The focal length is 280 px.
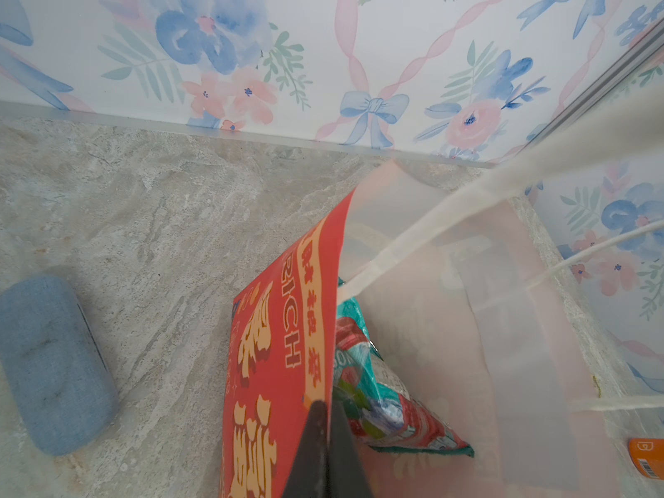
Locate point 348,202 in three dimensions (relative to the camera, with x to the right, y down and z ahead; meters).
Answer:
(0.007, -0.018, 0.116)

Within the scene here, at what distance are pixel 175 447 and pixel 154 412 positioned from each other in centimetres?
3.9

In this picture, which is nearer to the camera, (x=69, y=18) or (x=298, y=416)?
(x=298, y=416)

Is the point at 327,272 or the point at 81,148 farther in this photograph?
the point at 81,148

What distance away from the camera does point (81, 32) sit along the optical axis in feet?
1.168

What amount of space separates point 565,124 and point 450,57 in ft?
1.325

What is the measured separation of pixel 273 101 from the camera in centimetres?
49.5

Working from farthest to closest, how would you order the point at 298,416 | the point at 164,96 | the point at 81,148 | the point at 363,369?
1. the point at 164,96
2. the point at 81,148
3. the point at 363,369
4. the point at 298,416

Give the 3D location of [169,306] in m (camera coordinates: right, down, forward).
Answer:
(-0.193, 0.064, 0.329)

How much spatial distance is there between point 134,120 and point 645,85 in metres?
0.974

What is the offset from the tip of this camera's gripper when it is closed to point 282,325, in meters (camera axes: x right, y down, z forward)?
(-0.022, -0.019, 0.037)

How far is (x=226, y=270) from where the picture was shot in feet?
1.222

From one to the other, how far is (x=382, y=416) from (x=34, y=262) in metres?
0.392

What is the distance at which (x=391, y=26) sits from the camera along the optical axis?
0.444 m

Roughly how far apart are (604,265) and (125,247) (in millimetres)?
943

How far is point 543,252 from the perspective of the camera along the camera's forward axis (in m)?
0.652

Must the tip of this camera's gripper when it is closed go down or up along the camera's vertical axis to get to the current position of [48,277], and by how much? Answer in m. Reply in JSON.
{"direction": "up", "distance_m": 0.027}

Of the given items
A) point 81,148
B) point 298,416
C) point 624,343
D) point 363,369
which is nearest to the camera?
point 298,416

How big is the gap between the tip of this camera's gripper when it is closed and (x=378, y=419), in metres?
0.088

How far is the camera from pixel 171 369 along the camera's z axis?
30.0 centimetres

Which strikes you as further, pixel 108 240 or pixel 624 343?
pixel 624 343

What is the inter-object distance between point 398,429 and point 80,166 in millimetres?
474

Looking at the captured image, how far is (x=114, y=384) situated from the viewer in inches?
10.92

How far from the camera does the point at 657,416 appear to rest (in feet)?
1.762

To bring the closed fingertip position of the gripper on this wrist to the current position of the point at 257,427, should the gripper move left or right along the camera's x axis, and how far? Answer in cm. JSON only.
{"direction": "left", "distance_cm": 3.7}

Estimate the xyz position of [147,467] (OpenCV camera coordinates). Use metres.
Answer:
(-0.175, 0.193, 0.258)

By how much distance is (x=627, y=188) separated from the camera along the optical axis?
616 mm
